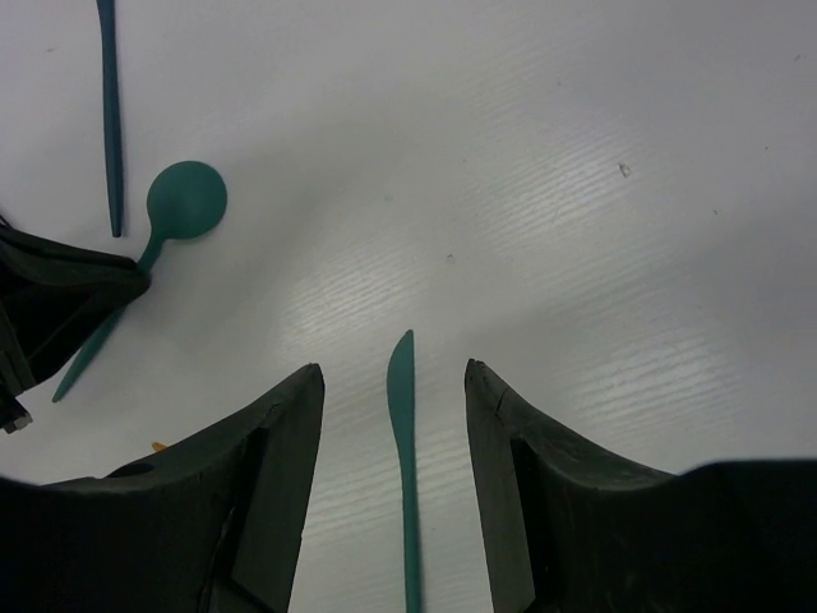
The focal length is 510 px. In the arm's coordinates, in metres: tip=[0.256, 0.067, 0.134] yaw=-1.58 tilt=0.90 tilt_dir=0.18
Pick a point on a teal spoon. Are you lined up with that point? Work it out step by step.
Teal spoon: at (188, 192)
Going straight down, the gripper lands at: (451, 347)
Gap right in the image ≈ -0.147 m
Gap up in the image ≈ 0.088 m
Image right, in the arm's axes = (cos(yaw), sin(yaw)) = (cos(-1.58), sin(-1.58)) = (-0.009, -1.000)
Image up, in the arm's axes = (-sin(yaw), cos(yaw)) = (1.000, -0.009)
Move = gap right * image right + gap up * image up = -0.147 * (-0.009, -1.000) + 0.088 * (1.000, -0.009) = (0.089, 0.146) m
New position = tip + move = (0.256, 0.067) + (0.089, 0.146) = (0.345, 0.213) m
Length of the move = sqrt(0.089^2 + 0.146^2) = 0.171 m
Lined up (within 0.02 m)? 0.171 >= 0.02, so no
